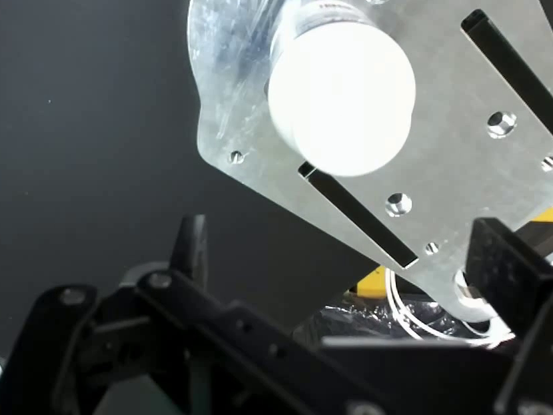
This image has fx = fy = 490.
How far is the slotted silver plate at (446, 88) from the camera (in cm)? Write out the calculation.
Physical size ~ 17.7 cm
Opposite edges: (242, 183), (552, 30)
Size in pixels = sqrt((552 - 242)**2 + (183 - 30)**2) = 346 px
Distance = focal length * physical size / size in pixels = 490 * 17.7 / 346 = 25.1 cm
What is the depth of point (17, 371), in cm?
8.6
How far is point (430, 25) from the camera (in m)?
0.24
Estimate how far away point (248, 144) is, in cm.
27.6
